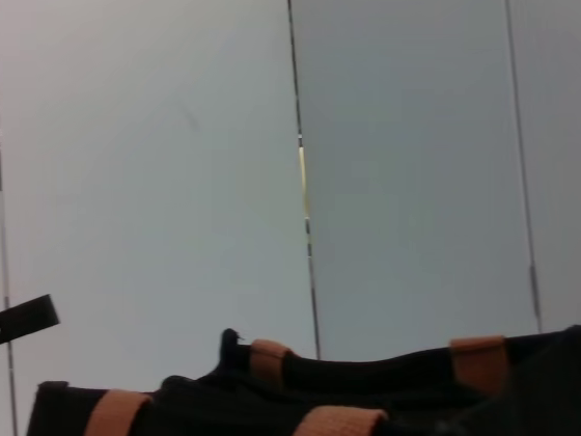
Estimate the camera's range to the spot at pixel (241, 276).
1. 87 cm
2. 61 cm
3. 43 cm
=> 1. 87 cm
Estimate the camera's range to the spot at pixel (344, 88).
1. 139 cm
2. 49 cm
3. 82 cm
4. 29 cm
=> 3. 82 cm
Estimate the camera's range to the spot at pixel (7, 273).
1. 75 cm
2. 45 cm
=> 1. 75 cm
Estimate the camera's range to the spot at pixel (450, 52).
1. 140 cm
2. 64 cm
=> 2. 64 cm
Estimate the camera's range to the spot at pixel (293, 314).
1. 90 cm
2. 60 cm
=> 1. 90 cm
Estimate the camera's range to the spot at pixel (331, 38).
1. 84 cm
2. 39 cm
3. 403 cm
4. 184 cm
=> 1. 84 cm
